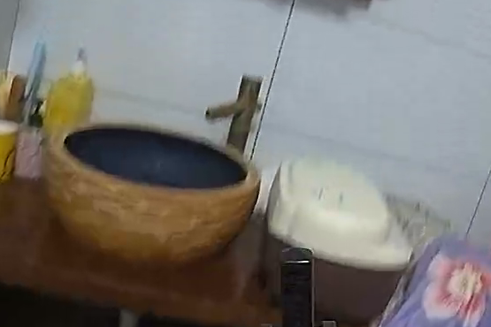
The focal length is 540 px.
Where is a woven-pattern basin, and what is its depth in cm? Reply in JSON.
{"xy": [136, 193], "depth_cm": 77.0}
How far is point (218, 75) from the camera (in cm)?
115.4
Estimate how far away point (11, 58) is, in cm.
106.5
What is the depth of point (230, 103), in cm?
117.7
